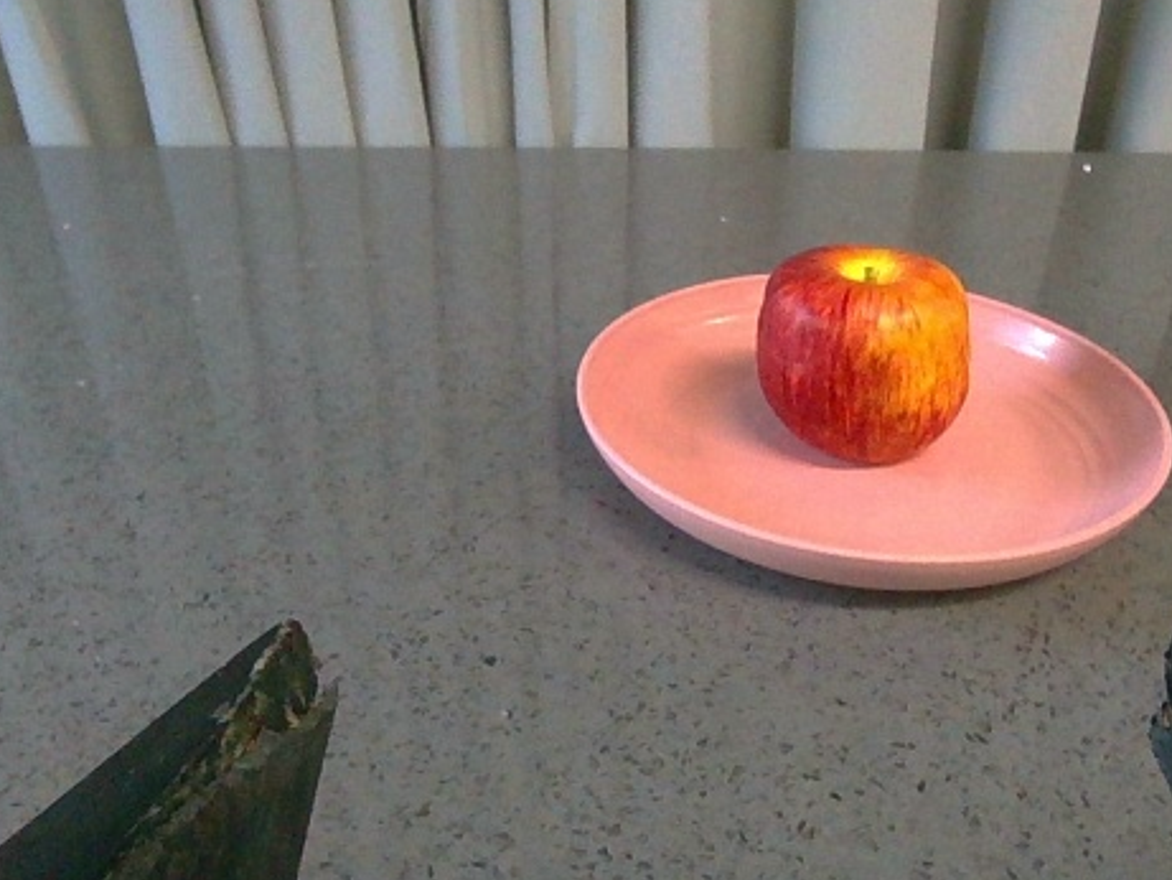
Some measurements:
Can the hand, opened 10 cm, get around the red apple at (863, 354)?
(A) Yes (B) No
(A)

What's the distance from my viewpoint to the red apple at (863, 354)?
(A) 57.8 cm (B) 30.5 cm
(B)

